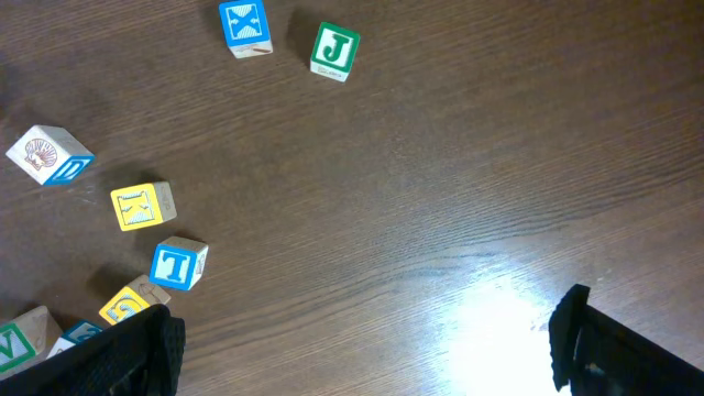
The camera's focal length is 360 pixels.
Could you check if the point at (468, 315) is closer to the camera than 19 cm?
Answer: No
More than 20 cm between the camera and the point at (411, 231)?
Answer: Yes
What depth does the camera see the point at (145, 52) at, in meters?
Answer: Roughly 0.277 m
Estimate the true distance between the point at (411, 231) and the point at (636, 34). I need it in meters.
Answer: Roughly 0.274 m
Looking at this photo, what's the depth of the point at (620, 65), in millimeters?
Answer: Roughly 325 mm
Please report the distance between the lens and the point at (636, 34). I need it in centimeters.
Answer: Roughly 32.4 cm
